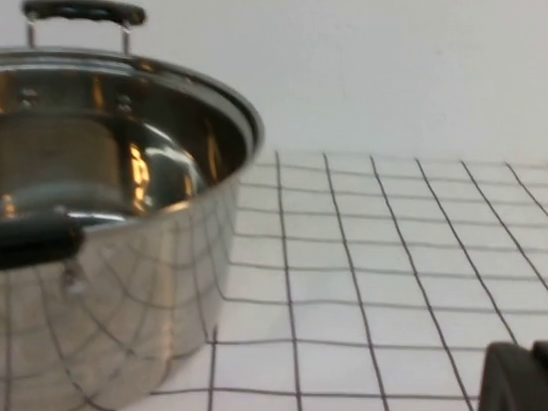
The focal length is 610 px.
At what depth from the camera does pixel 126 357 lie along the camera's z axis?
28.9 centimetres

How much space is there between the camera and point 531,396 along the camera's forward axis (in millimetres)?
92

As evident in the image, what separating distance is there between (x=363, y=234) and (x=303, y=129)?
149 millimetres

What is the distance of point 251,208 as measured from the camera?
492 mm

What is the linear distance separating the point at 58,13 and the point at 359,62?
25.5 cm

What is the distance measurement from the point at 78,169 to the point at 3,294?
0.215 meters

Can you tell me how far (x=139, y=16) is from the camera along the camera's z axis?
16.67 inches

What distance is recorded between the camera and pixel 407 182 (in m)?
0.557

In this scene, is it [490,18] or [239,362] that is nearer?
[239,362]

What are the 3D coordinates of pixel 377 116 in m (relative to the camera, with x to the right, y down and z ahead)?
(0.099, -0.084, 0.579)

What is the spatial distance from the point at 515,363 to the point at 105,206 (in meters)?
0.379

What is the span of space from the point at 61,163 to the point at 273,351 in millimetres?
202

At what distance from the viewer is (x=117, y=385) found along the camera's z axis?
297mm

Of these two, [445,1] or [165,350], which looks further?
[445,1]

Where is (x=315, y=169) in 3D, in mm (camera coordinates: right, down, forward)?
(38, -33, 561)

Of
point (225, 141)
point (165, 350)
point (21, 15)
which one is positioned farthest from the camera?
point (21, 15)

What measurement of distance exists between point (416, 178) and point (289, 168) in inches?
4.68

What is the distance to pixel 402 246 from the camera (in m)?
0.466

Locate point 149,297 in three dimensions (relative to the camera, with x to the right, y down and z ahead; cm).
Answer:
(-5.6, 4.2, 27.6)

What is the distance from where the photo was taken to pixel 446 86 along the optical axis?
0.566 metres

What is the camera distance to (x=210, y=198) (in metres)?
0.269

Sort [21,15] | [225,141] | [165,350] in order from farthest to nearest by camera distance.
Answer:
[21,15], [225,141], [165,350]
